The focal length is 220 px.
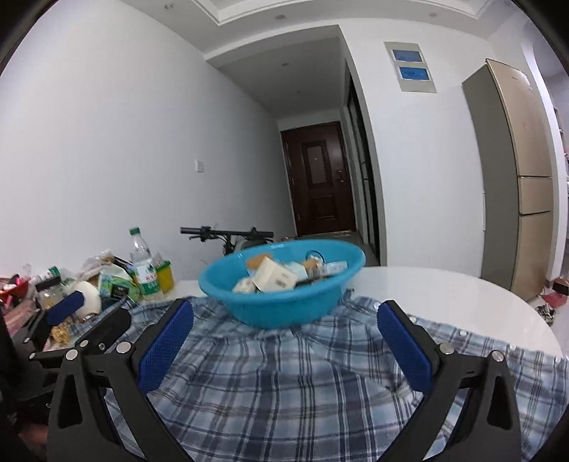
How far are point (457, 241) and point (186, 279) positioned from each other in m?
1.999

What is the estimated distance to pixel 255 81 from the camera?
223.5cm

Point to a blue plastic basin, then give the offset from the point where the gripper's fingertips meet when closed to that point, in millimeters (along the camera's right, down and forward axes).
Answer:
(284, 302), offset (1, 61, 188)

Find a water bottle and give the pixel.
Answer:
(144, 267)

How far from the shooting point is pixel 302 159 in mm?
4088

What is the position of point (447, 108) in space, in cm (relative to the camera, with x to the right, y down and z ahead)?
(126.4, -99.2, 110.3)

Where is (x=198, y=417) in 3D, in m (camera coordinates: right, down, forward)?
(-0.103, 0.217, 0.183)

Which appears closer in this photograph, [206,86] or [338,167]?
[206,86]

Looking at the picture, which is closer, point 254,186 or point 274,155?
point 254,186

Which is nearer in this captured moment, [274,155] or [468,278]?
[468,278]

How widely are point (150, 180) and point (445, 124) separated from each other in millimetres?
2016

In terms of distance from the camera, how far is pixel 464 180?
121.2cm

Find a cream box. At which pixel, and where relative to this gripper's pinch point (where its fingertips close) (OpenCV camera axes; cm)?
(274, 279), offset (-1.8, 4.0, 26.7)

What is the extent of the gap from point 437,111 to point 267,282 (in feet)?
5.738

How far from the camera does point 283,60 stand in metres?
1.786

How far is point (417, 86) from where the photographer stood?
1127mm

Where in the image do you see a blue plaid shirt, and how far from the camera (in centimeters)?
(302, 384), 22.1 centimeters

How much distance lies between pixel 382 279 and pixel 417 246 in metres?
1.243

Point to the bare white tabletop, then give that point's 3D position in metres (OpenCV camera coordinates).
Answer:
(462,291), at (0.374, 0.113, 0.333)

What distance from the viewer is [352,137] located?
2940 mm

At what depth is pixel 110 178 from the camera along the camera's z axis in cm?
73.0

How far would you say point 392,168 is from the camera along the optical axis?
137.0cm
